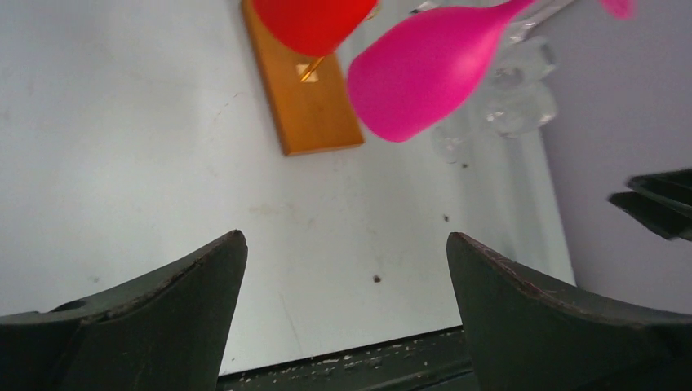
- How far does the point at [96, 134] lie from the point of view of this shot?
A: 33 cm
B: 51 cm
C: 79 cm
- A: 33 cm
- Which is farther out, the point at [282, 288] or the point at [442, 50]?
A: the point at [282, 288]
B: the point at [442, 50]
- A: the point at [282, 288]
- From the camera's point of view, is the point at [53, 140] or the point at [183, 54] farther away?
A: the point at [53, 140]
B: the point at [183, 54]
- B: the point at [183, 54]
